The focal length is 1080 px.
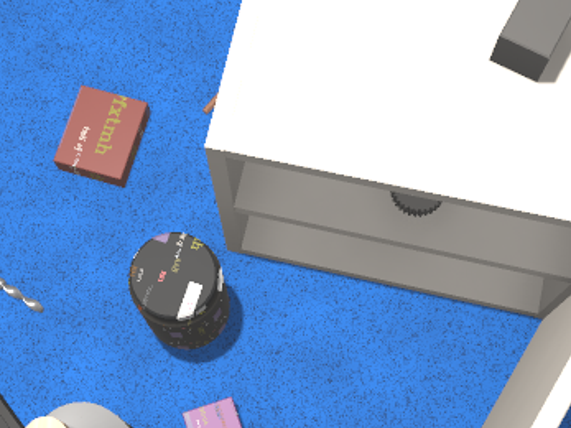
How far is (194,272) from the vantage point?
86.2 centimetres

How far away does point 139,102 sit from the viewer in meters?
1.02

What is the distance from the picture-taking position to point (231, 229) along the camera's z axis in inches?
36.71

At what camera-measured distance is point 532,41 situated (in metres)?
0.72

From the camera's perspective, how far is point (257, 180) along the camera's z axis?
873 mm

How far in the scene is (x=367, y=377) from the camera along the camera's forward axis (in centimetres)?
97.2

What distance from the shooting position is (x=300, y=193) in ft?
2.85

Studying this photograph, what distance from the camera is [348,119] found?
0.75 meters
